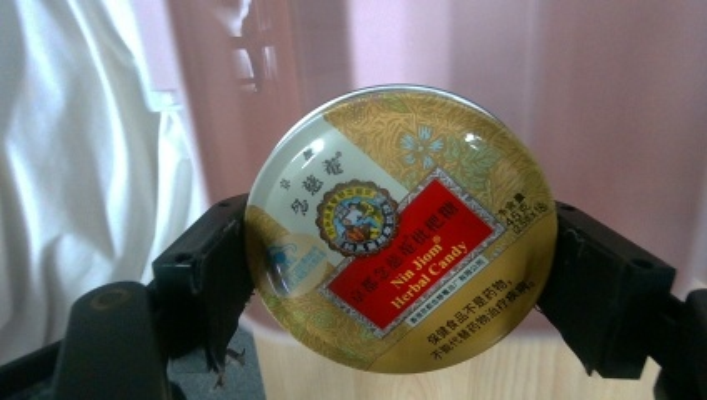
The distance between the lens and pixel column 310, row 192 is 77 mm.
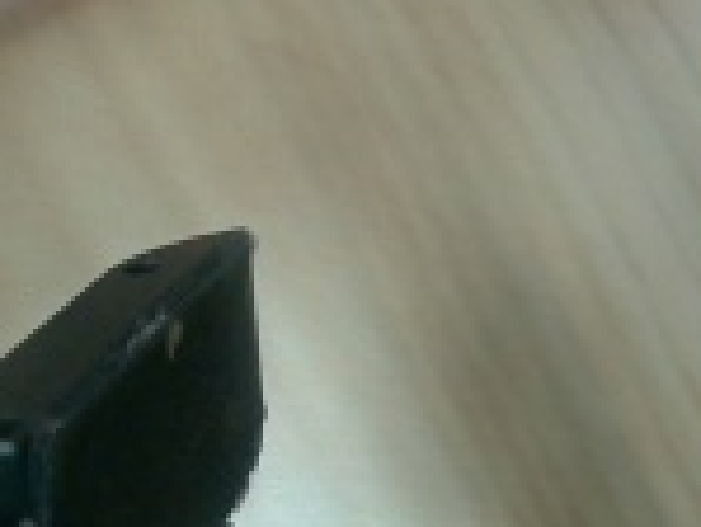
The distance between the lens and pixel column 326, row 407 is 168 mm.
